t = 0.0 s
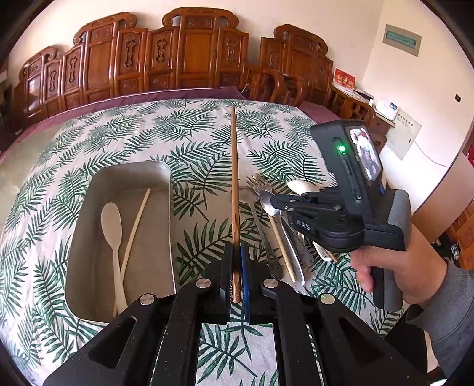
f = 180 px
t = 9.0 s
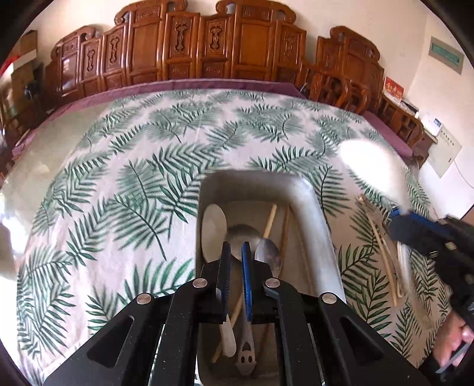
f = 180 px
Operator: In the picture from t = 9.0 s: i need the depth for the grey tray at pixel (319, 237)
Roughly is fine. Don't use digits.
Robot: Seventeen centimetres
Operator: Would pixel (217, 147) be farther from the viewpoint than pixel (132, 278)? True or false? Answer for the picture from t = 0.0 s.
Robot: True
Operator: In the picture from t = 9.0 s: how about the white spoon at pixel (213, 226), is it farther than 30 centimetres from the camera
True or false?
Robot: False
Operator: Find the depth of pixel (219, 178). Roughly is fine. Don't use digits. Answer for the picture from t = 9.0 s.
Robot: Nineteen centimetres
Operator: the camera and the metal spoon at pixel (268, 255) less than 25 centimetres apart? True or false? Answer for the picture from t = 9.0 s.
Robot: True
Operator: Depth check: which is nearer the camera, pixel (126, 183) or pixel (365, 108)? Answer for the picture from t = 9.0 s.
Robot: Pixel (126, 183)
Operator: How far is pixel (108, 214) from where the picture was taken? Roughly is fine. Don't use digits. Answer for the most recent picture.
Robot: Twenty centimetres
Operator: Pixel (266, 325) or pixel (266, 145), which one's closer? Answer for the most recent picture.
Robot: Pixel (266, 325)
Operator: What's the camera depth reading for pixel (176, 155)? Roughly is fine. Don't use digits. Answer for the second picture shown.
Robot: Twenty-eight centimetres
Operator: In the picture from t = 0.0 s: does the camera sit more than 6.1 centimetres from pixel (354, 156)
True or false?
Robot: True
